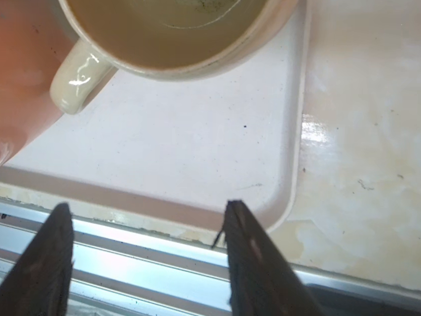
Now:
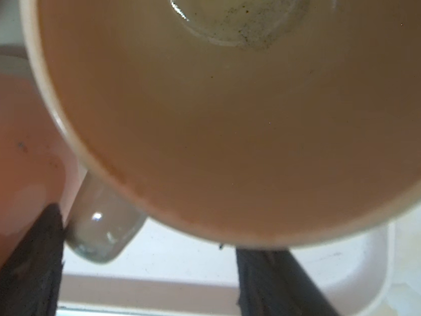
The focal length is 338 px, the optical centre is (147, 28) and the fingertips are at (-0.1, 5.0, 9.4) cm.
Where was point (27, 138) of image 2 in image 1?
[39, 25]
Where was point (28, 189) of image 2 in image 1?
[33, 72]
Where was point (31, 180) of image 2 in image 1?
[35, 67]
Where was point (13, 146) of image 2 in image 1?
[29, 26]
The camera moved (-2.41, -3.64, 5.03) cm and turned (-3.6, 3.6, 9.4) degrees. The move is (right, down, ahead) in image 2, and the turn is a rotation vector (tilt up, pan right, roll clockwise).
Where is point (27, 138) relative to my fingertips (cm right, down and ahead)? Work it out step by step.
Same point in image 1: (39, 25)
Lens distortion: small
With the camera's turn undone = (39, 25) rotated by (3.6, -3.6, -9.4) degrees = (14, 23)
Shift in y = 23 - 138 = -115 px
Pixels from centre = 23 - 28 = -5 px
Depth = (focal length · move down - pixels from centre · move ahead) / shift = (338 · (-3.64) - (-5) · 5.03) / (-115) = (-1230.32 - (-25.15)) / (-115) = -1205.17 / (-115) = 10.5 cm
Right of the camera ≈ -3.7 cm
Down from the camera ≈ 3.2 cm
Offset = (right, down, depth) - fingertips = (-3.7, 3.2, 10.5) - (-0.1, 5.0, 9.4) = (-3.6, -1.8, 1.1) cm
Between the fingers? no
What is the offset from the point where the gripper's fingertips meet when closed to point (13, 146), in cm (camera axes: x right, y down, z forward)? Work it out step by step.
Same point in image 1: (29, 26)
Lens distortion: small
With the camera's turn undone = (29, 26) rotated by (3.6, -3.6, -9.4) degrees = (4, 26)
Shift in y = 26 - 146 = -120 px
Pixels from centre = 26 - 28 = -2 px
Depth = (focal length · move down - pixels from centre · move ahead) / shift = (338 · (-3.64) - (-2) · 5.03) / (-120) = (-1230.32 - (-10.06)) / (-120) = -1220.26 / (-120) = 10.2 cm
Right of the camera ≈ -4.1 cm
Down from the camera ≈ 3.3 cm
Offset = (right, down, depth) - fingertips = (-4.1, 3.3, 10.2) - (-0.1, 5.0, 9.4) = (-4.0, -1.7, 0.8) cm
Between the fingers? maybe
